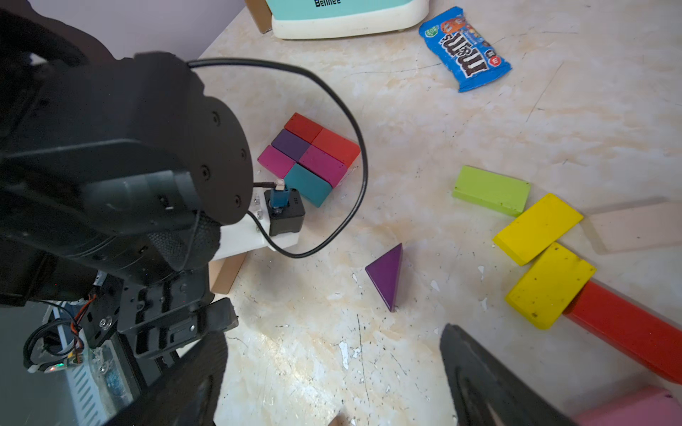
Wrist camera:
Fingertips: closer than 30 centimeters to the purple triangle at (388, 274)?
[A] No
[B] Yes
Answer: B
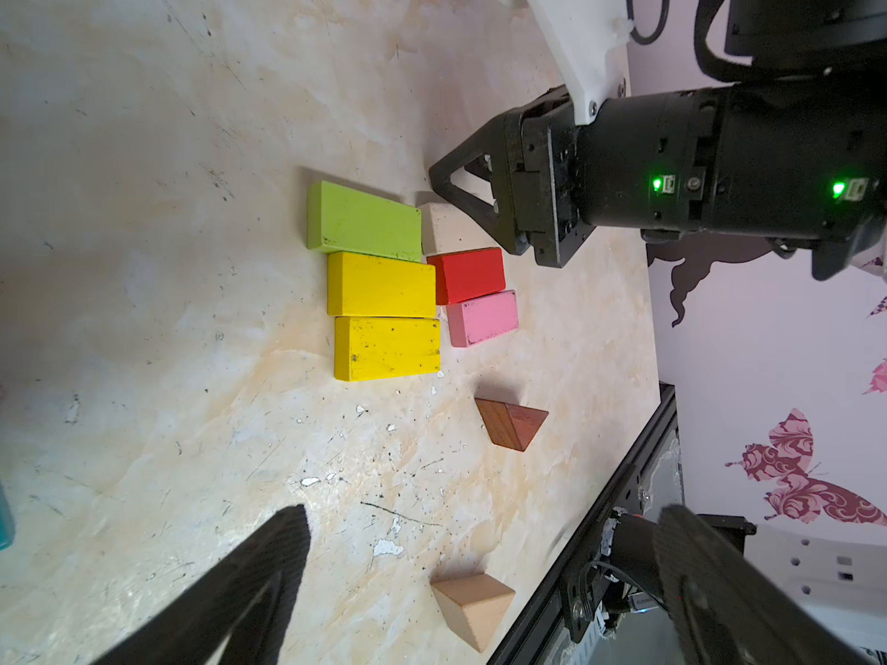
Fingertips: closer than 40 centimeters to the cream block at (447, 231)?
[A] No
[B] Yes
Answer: B
